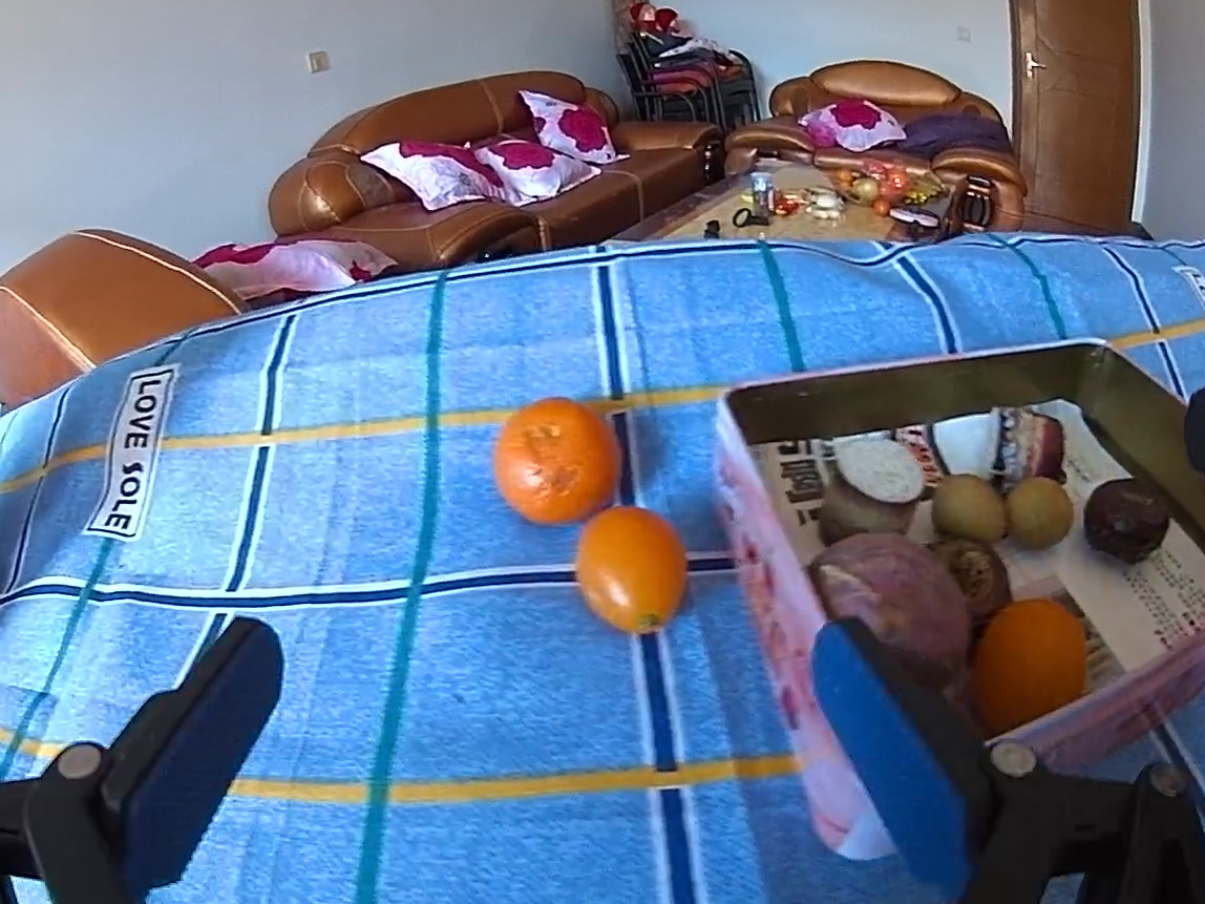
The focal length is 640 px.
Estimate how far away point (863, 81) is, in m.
2.90
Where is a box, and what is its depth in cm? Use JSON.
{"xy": [786, 401], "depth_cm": 22.3}
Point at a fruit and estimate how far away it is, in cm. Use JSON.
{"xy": [553, 454], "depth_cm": 22.4}
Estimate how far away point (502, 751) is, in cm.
16.3
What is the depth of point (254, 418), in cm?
27.7
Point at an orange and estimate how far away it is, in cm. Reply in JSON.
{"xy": [1032, 652], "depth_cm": 12.2}
